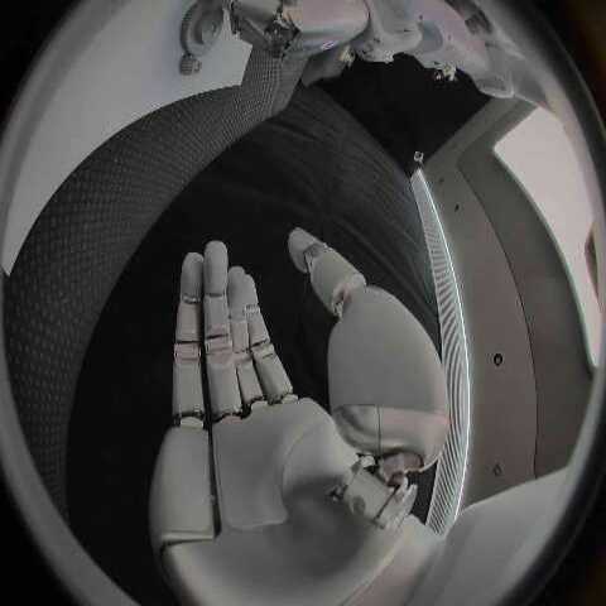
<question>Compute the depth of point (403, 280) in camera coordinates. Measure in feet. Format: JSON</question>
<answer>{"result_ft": 3.8}</answer>
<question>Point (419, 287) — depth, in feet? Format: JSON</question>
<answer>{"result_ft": 4.3}</answer>
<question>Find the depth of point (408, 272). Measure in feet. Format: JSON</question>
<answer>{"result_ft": 4.0}</answer>
